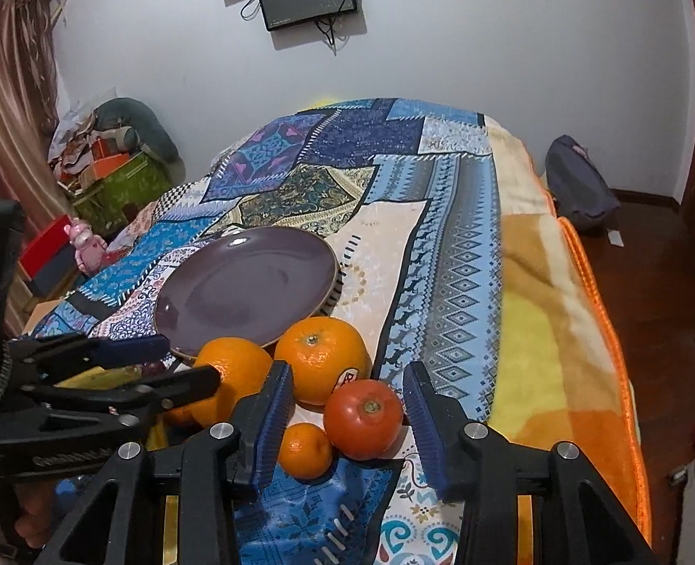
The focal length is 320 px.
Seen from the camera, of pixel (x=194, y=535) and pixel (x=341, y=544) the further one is pixel (x=341, y=544).
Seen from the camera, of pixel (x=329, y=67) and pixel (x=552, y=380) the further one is pixel (x=329, y=67).
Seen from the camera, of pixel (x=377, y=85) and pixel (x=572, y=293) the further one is pixel (x=377, y=85).
